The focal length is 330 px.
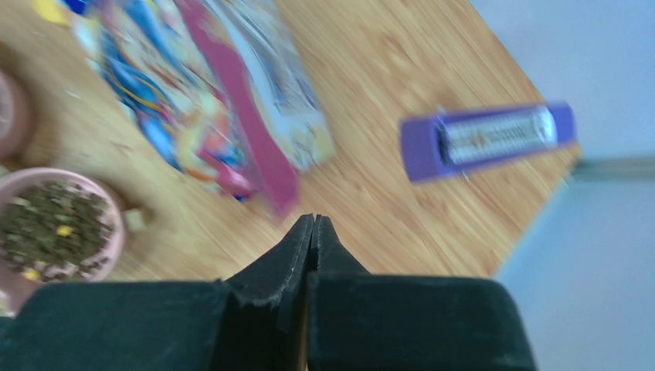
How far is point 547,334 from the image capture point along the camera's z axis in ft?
1.458

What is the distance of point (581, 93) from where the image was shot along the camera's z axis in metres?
0.499

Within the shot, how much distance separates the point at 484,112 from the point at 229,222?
0.323 metres

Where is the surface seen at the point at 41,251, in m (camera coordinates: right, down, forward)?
(-0.278, 0.067, 0.323)

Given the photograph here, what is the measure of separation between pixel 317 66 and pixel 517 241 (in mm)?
419

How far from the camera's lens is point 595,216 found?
51.6 cm

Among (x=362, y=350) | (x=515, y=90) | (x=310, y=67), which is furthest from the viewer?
(x=515, y=90)

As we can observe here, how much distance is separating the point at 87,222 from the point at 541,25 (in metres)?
0.624

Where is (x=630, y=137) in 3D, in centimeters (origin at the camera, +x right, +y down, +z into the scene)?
(46.7, -6.9, 50.1)

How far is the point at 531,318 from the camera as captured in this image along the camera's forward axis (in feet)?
1.559

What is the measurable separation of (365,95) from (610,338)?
1.387 ft

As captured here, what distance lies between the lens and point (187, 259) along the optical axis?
1.301 feet

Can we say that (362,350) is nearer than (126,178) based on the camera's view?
Yes

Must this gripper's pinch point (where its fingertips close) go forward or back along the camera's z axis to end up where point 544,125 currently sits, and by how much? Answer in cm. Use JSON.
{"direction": "forward", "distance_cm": 15.1}

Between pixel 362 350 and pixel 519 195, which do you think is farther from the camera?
pixel 519 195

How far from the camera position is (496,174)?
0.523 meters

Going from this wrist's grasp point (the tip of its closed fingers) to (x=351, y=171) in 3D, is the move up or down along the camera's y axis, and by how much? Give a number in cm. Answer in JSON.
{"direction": "up", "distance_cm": 3.5}

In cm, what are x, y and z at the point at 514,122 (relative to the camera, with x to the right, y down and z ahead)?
(18.9, -6.0, 32.6)

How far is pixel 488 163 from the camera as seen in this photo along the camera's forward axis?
368mm

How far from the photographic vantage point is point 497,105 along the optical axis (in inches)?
20.63

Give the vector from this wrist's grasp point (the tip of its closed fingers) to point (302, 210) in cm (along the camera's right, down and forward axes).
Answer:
(-2.3, 1.8, 28.7)

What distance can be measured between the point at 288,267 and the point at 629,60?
21.85 inches

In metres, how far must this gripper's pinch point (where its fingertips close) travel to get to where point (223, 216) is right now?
0.286

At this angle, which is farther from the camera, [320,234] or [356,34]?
[356,34]

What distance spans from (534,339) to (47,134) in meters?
0.656

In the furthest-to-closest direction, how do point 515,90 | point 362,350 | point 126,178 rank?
point 515,90, point 126,178, point 362,350

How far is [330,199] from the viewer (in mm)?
447
